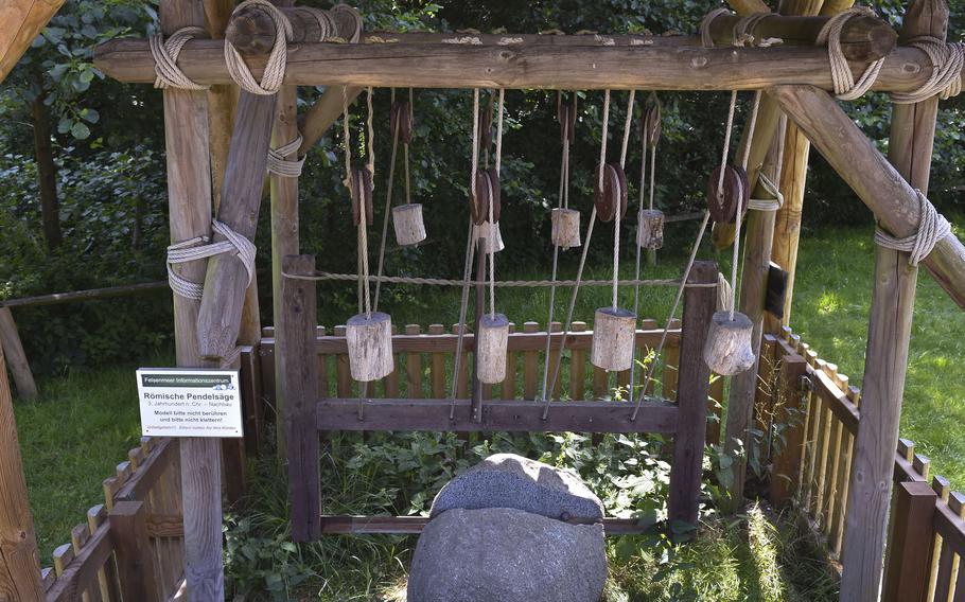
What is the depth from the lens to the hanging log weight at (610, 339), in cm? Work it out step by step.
Opposite edges: (613, 308), (613, 372)
Real size across the view ~ 22.2 cm
Size in the image = 372 - 308 = 64 px
Focal length ~ 850 px
Depth = focal length * real size / size in the image = 850 * 22.2 / 64 = 294.8 cm
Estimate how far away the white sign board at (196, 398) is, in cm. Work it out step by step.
Opposite edges: (138, 402), (241, 402)
Real size across the view ~ 32.0 cm
Size in the image = 241 - 138 = 103 px
Depth = focal length * real size / size in the image = 850 * 32.0 / 103 = 264.1 cm
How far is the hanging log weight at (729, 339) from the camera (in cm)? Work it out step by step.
Opposite edges: (728, 310), (728, 376)
Real size across the view ~ 22.0 cm
Size in the image = 376 - 310 = 66 px
Depth = focal length * real size / size in the image = 850 * 22.0 / 66 = 283.3 cm
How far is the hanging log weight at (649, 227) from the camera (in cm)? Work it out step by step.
Opposite edges: (652, 208), (650, 250)
Real size across the view ~ 17.2 cm
Size in the image = sqrt((652 - 650)**2 + (250 - 208)**2) = 42 px
Depth = focal length * real size / size in the image = 850 * 17.2 / 42 = 348.1 cm
